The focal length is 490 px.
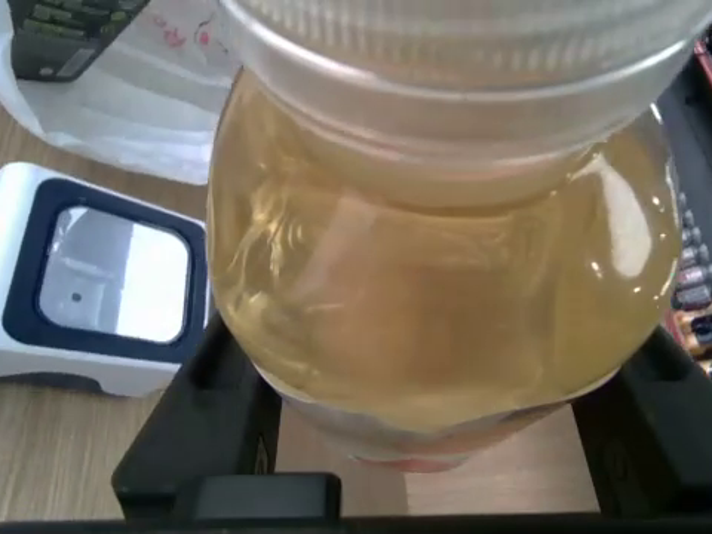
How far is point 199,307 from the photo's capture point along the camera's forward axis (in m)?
0.279

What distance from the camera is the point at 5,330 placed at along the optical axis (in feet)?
0.670

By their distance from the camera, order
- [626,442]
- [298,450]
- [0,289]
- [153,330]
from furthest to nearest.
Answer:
[298,450]
[153,330]
[0,289]
[626,442]

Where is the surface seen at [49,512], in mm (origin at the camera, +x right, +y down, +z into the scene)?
(-154, 124, 247)

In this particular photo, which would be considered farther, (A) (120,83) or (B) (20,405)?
(A) (120,83)

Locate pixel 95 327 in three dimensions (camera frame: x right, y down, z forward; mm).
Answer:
(-123, 28, 232)

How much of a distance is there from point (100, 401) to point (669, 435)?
0.300m

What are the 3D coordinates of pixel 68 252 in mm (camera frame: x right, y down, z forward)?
(-138, -7, 235)

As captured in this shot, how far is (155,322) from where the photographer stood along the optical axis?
25.5 centimetres

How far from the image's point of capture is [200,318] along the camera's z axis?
277 millimetres

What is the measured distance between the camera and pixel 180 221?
0.931ft

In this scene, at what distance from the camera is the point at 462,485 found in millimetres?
436

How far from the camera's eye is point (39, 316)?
0.708 ft

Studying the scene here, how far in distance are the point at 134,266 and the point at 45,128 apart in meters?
0.087

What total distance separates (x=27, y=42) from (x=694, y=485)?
33.7 centimetres

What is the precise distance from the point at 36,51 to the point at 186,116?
11.7 cm

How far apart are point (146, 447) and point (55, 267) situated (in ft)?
0.624

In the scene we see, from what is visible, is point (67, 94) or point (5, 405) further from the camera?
point (67, 94)

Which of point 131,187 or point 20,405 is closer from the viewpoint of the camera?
point 20,405

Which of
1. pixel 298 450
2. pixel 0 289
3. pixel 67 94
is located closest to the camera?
pixel 0 289

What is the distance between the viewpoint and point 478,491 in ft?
1.394

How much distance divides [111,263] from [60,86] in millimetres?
143

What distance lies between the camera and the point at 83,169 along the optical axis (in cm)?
32.0
